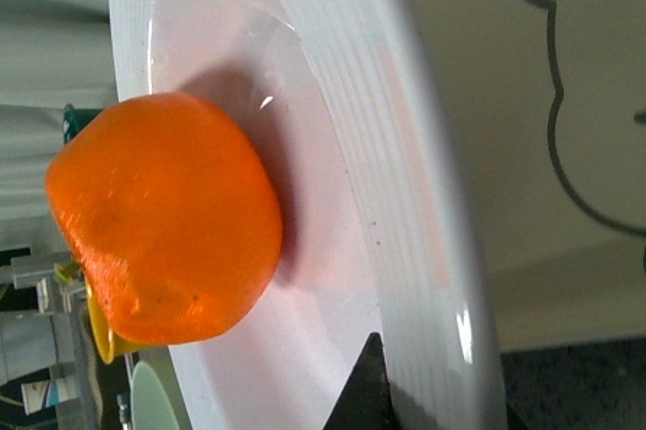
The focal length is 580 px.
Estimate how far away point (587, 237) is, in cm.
12.9
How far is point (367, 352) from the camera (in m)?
0.094
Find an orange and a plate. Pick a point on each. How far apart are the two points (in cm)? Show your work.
Orange: at (162, 196), depth ≈ 14.1 cm
Plate: at (200, 3), depth ≈ 15.9 cm
Offset in the image plane ≈ 5.5 cm
Depth offset = 15.9 − 14.1 = 1.8 cm
Straight-line distance = √(offset in the image plane² + depth offset²) = √(5.5² + 1.8²) = 5.8 cm
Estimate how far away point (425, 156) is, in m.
0.057
